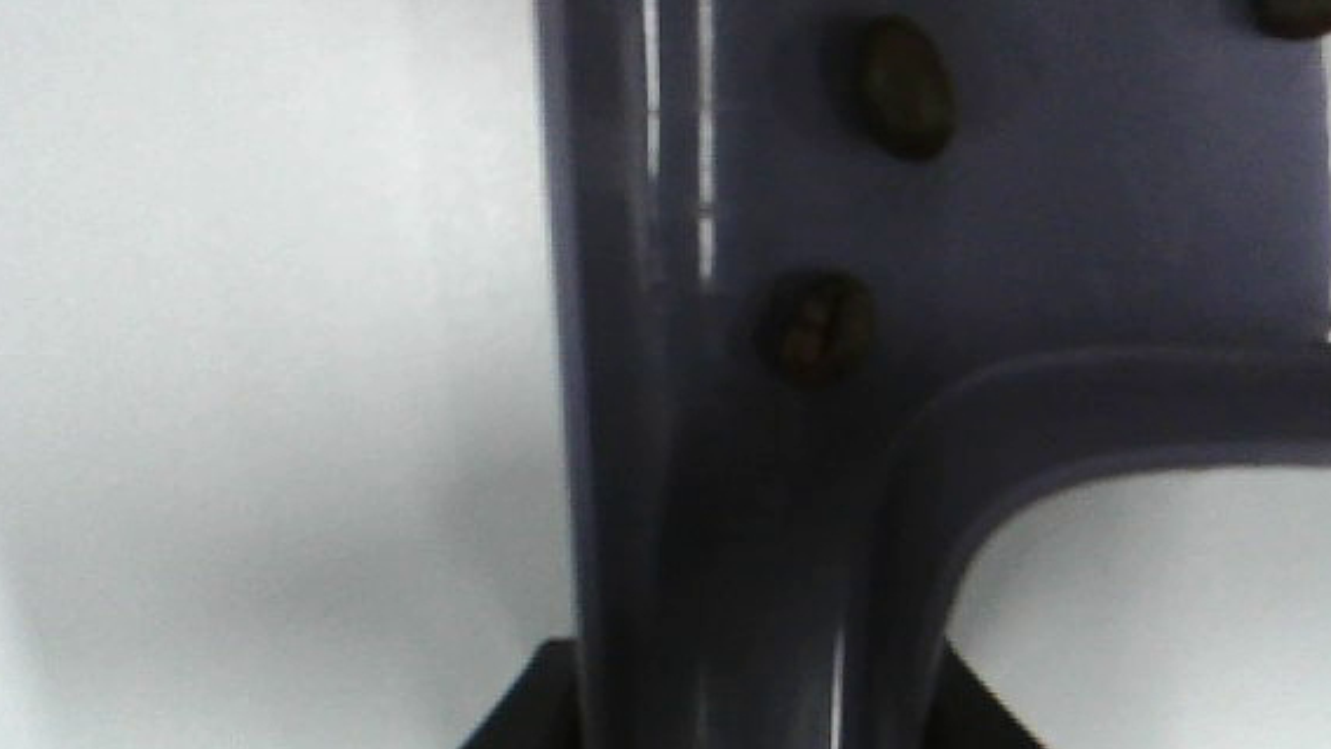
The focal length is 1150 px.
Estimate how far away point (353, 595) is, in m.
0.14
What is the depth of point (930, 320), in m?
0.11
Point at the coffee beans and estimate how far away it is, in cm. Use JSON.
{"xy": [904, 88], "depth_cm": 9.9}
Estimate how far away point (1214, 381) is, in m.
0.12
